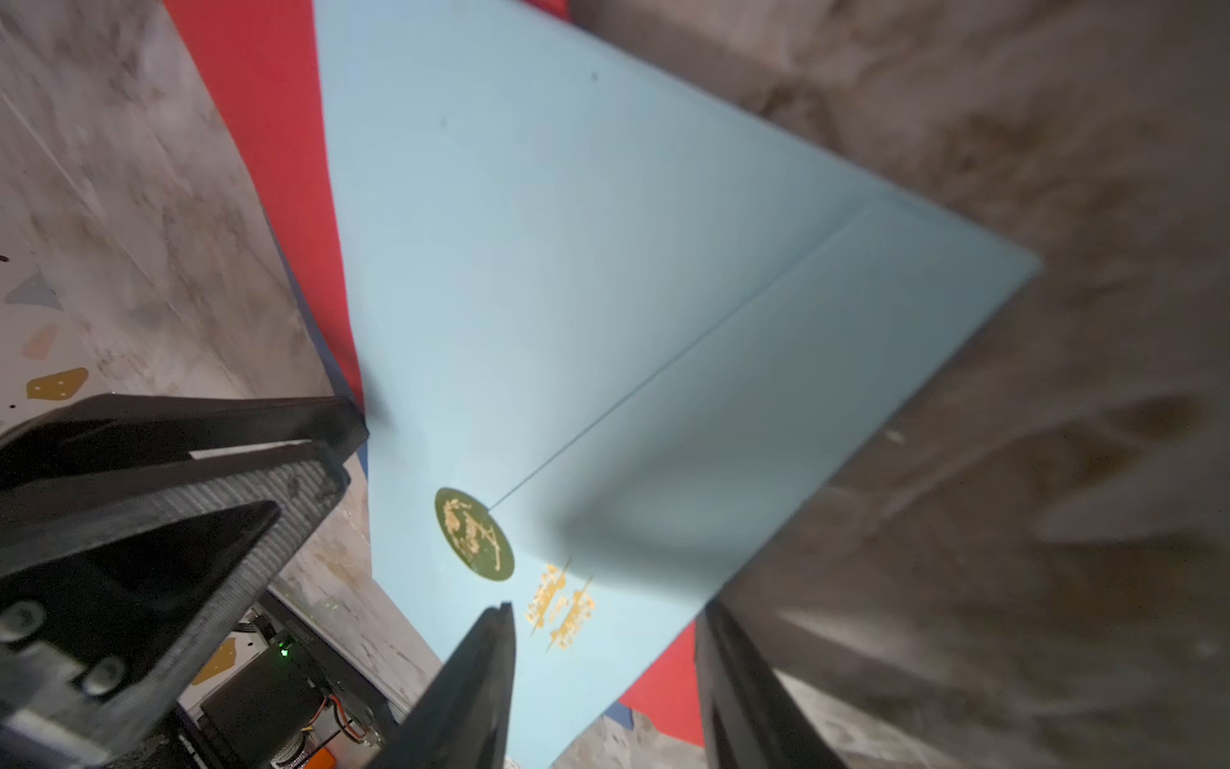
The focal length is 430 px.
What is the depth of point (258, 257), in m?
0.140
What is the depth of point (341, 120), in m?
0.086
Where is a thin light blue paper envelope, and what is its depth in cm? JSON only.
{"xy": [655, 305], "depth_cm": 6.9}
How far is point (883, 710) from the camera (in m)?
0.080
